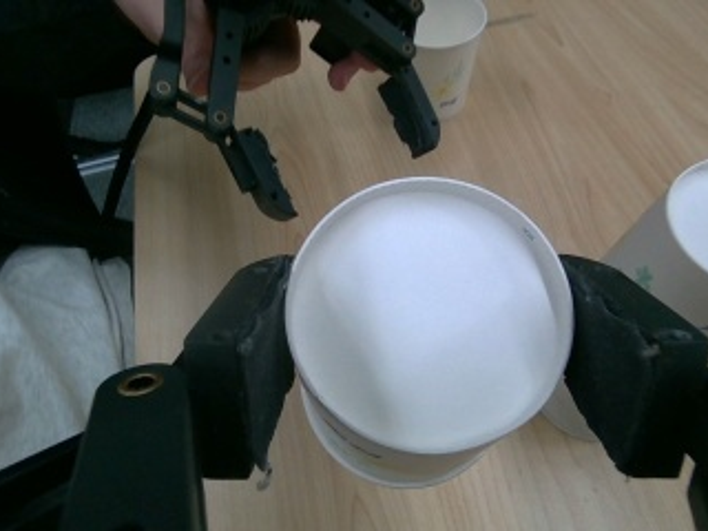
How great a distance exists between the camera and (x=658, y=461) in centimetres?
7.2

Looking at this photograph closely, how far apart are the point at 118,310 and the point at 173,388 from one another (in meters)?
0.34

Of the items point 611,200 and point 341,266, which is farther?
point 611,200

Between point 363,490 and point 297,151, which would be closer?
point 363,490

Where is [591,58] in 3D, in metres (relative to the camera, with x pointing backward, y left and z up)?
(-0.425, -0.218, 0.190)

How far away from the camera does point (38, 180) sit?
43.1cm

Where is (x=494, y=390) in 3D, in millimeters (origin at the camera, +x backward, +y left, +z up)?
(-83, -25, -22)

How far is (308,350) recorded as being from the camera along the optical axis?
8.7cm

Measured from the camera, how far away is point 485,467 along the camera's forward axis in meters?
0.27

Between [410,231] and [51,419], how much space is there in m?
0.28

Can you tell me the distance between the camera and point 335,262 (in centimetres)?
9.4

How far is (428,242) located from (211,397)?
0.05 meters

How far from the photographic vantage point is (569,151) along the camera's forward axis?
1.235ft

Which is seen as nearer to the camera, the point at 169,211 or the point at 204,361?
the point at 204,361

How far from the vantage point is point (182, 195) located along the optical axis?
402 mm

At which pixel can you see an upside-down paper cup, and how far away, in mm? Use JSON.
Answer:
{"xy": [425, 321], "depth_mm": 89}

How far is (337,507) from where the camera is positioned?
0.28m

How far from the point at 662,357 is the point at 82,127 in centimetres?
151.9
